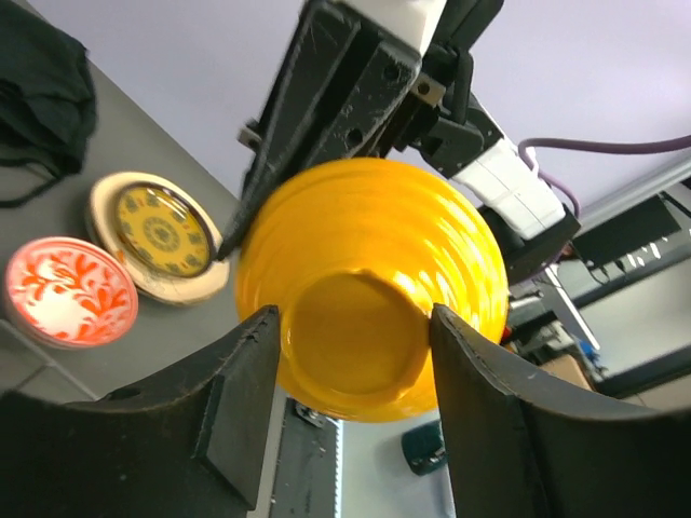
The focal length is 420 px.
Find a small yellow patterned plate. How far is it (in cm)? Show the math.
Position in the image: (162, 227)
Edge pixels: (122, 190), (204, 271)
Apparent span = √((204 - 122)² + (271 - 190)²) = 115 px
Actual span ≈ 14.7 cm
Distance from the camera = focal length × actual span / apparent span = 420 × 14.7 / 115 = 53.7 cm
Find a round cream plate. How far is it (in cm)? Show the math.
Position in the image: (143, 218)
Edge pixels: (105, 177), (213, 295)
Apparent span = √((213 - 105)² + (295 - 177)²) = 160 px
Actual span ≈ 19.8 cm
Distance from the camera = focal length × actual span / apparent span = 420 × 19.8 / 160 = 52.0 cm
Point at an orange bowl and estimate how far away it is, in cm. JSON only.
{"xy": [70, 296], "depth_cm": 42.8}
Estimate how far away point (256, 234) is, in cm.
17.0
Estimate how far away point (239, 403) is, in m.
0.080
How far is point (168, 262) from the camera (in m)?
0.550
